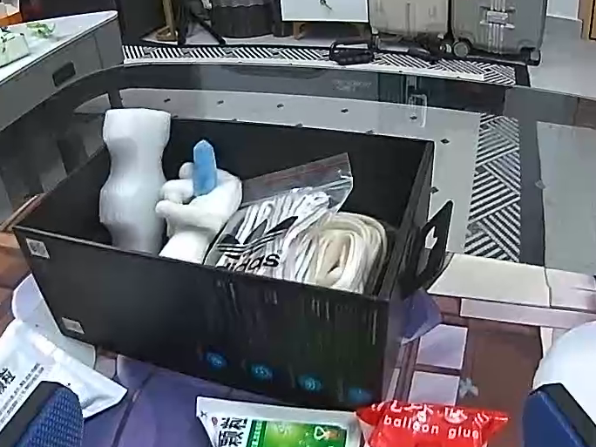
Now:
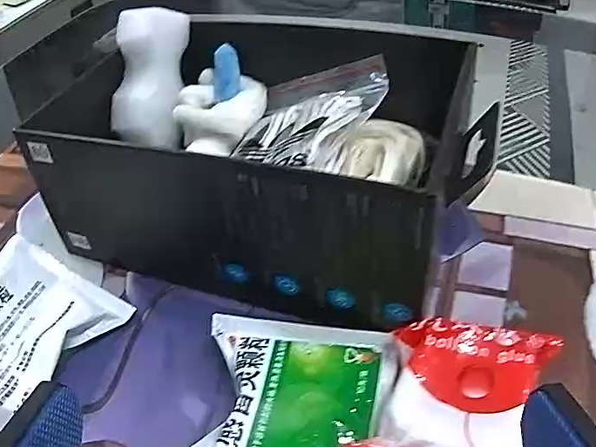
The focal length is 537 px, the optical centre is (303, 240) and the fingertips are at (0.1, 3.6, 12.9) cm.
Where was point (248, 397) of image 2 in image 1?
out of view
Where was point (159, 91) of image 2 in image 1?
[142, 187]
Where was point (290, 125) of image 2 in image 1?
[263, 222]
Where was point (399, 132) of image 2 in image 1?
[363, 224]
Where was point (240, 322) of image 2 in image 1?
[221, 405]
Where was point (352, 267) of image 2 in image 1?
[319, 356]
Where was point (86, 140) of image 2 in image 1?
[80, 242]
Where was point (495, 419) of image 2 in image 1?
out of view
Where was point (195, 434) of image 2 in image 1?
out of view
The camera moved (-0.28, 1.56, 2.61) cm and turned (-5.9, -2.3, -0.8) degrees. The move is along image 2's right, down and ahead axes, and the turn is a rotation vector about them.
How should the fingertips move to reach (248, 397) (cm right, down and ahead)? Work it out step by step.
In image 1: out of view, so can't triangulate
Estimated depth: about 16.8 cm
Right of the camera: about -1.8 cm
Down from the camera: about 5.1 cm
From the fingertips = (right, down, depth) - fingertips = (-1.8, 5.1, 16.8) - (0.1, 3.6, 12.9) = (-1.9, 1.5, 3.9) cm
Would closing now pinch that exact spot? no
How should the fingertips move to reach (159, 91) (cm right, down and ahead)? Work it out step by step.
In image 1: (142, 187)
Lens distortion: too large to triangulate
Estimated depth: about 25.4 cm
Right of the camera: about -7.2 cm
Down from the camera: about -7.4 cm
From the fingertips = (right, down, depth) - fingertips = (-7.2, -7.4, 25.4) - (0.1, 3.6, 12.9) = (-7.3, -11.0, 12.5) cm
Would closing now pinch that exact spot? no
